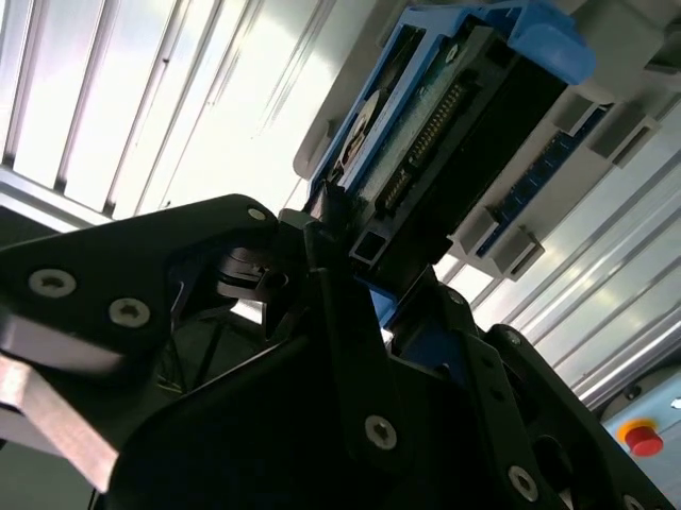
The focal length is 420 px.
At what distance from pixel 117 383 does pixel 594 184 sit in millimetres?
356

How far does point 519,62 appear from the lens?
0.09 metres

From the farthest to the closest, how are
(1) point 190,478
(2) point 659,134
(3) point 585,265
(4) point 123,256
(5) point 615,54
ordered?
(3) point 585,265, (2) point 659,134, (5) point 615,54, (4) point 123,256, (1) point 190,478

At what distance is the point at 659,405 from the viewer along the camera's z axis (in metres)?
0.40

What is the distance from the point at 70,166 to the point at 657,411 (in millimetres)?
567

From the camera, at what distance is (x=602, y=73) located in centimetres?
15.5

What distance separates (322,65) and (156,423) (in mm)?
278

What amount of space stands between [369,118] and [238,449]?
143 millimetres

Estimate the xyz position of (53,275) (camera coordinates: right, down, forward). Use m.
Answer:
(-0.046, 0.004, 0.067)

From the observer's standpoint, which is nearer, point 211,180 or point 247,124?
point 247,124

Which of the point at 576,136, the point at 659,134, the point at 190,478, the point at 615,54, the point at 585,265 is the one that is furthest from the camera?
the point at 585,265

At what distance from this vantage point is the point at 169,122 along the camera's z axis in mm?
313

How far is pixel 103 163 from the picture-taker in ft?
1.08

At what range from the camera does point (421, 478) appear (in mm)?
67

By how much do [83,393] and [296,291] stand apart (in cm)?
5.9

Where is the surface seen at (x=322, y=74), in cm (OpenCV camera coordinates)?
(-1.1, -12.4, 29.4)

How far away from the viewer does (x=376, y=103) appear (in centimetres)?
17.4

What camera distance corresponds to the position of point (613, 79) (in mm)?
156

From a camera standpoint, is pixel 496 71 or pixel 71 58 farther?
pixel 71 58

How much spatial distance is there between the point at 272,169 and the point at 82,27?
0.16 m

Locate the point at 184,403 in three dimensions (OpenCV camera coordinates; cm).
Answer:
(-2.3, 2.3, 6.3)

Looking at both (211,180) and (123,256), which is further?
(211,180)

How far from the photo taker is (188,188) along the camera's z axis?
0.34m
